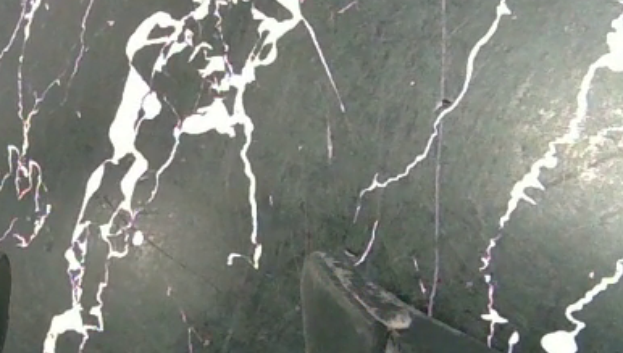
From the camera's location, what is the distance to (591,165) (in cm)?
17.4

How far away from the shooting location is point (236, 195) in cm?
20.8

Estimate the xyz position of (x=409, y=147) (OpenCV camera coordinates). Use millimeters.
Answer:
(24, -8, 191)

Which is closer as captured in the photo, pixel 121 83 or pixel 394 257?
pixel 394 257

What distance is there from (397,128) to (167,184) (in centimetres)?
7.4

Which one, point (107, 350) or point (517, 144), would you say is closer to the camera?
point (517, 144)

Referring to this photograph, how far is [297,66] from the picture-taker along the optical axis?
20.6cm

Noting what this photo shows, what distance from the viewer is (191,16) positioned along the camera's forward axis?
0.222m

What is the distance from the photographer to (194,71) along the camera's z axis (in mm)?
219

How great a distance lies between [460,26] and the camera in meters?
0.190

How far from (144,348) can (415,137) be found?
0.342 ft

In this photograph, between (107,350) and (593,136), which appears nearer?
(593,136)

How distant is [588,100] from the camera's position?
0.176 m

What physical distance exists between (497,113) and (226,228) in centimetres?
8.1

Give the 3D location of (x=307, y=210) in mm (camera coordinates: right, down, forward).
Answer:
(-2, 10, 199)

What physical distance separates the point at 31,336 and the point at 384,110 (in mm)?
143

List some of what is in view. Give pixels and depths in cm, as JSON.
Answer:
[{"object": "bare black marbled table", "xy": [472, 31], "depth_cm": 18.8}]

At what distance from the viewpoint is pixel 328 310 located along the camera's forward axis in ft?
0.407
